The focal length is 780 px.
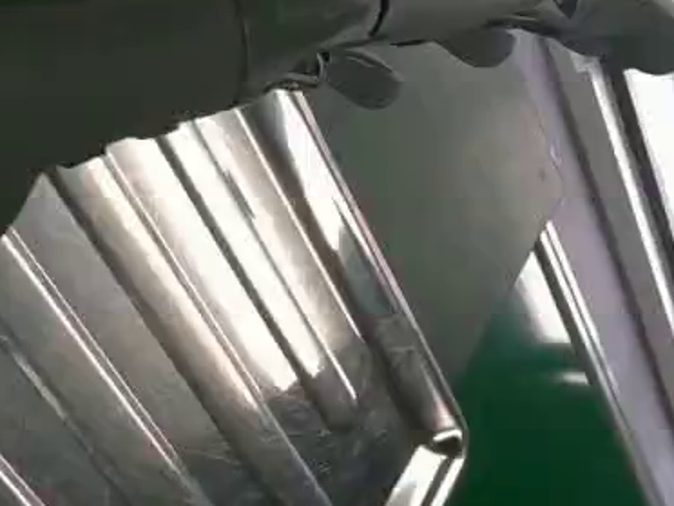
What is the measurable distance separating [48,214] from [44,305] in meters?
0.029

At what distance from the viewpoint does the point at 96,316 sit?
0.277 meters

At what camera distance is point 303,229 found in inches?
13.37

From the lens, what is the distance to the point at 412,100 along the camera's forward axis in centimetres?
54.6

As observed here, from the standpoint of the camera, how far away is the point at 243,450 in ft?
1.017

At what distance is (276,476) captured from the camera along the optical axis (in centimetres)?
31.9

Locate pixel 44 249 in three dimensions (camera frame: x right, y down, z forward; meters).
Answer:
(-0.090, -0.001, 0.266)

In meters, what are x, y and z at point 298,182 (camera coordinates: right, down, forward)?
(-0.014, -0.030, 0.337)

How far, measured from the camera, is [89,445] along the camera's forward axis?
270 millimetres

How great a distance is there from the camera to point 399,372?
0.367 metres

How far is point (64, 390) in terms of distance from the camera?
0.267 m

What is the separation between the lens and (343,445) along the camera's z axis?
1.131 ft

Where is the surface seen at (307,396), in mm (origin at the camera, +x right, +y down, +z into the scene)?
(-11, 60, 335)
